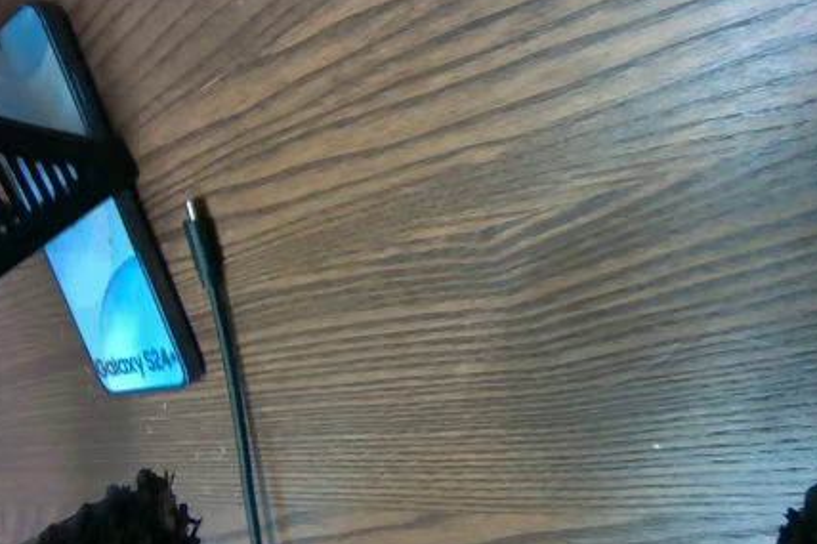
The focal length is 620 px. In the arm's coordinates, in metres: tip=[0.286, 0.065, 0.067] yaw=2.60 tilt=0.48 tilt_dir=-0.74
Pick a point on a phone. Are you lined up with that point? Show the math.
Phone: pixel (33, 84)
Going straight down, the gripper lands at: (636, 332)
Offset right in the picture: about -0.243 m
Offset up in the picture: about 0.059 m
Picture right, in the arm's axes = (cos(yaw), sin(yaw)) = (cos(2.60), sin(2.60)) = (-0.857, 0.516)
Picture up, in the arm's axes = (-sin(yaw), cos(yaw)) = (-0.516, -0.857)
Move = offset right * picture right + offset up * picture up = -0.243 * (-0.857, 0.516) + 0.059 * (-0.516, -0.857) = (0.178, -0.176) m
Goal = tip + move = (0.286, 0.065) + (0.178, -0.176) = (0.464, -0.111) m
Length of the move = sqrt(0.178^2 + (-0.176)^2) = 0.250 m
Lined up (within 0.02 m)? 0.250 >= 0.02, so no
